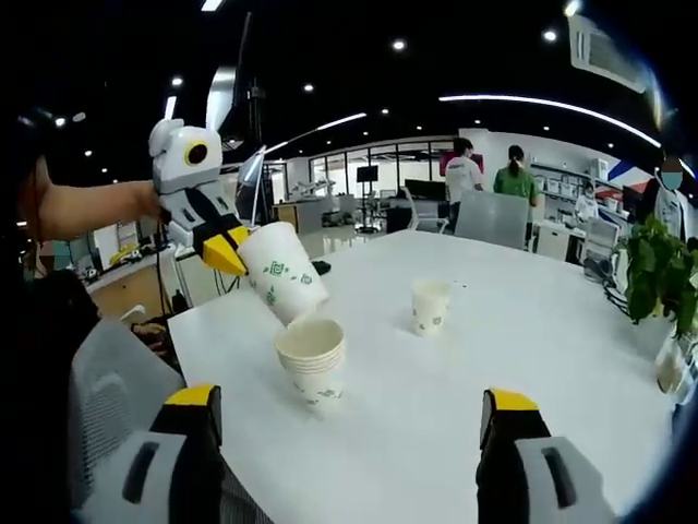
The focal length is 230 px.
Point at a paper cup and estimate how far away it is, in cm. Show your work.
Location: (285, 278)
Edges: (258, 230), (304, 315)
Apparent span = sqrt((304 - 258)^2 + (315 - 230)^2) = 97 px
Real span: about 8.6 cm
Distance from the camera = focal length * real span / apparent span = 230 * 8.6 / 97 = 20.4 cm
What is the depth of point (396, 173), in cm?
526.2
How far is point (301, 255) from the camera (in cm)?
20.7
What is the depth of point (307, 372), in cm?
20.7
